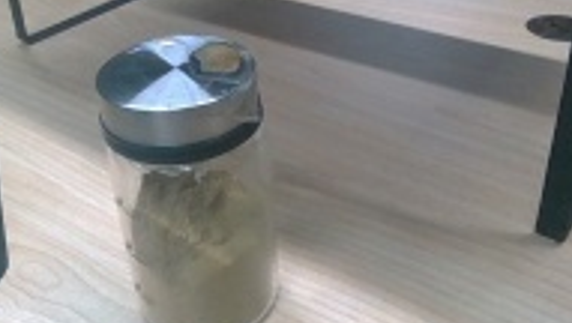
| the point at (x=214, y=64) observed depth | 29.0 cm |
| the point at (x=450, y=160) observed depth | 44.6 cm |
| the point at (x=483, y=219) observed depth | 39.3 cm |
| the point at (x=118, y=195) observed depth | 30.0 cm |
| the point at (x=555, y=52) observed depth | 58.1 cm |
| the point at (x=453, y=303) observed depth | 34.1 cm |
